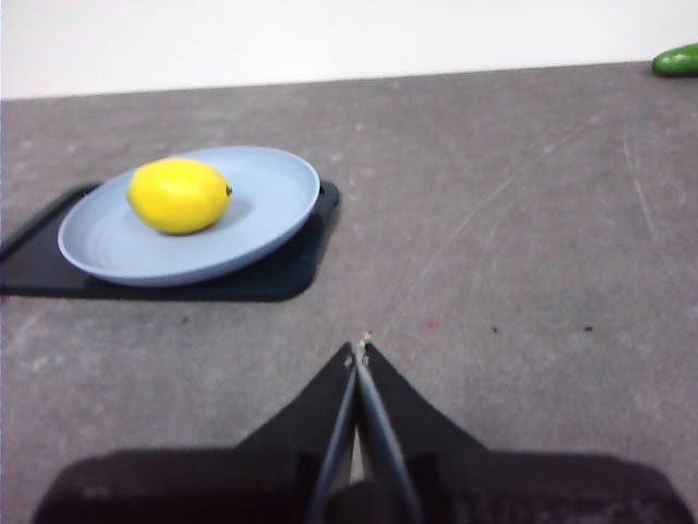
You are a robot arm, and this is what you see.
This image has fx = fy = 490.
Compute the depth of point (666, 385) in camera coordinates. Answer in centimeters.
about 25.0 cm
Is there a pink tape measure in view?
no
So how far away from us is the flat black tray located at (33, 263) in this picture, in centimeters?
about 38.5 cm
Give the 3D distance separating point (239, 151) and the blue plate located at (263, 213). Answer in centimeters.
about 9.1 cm
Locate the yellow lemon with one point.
(177, 195)
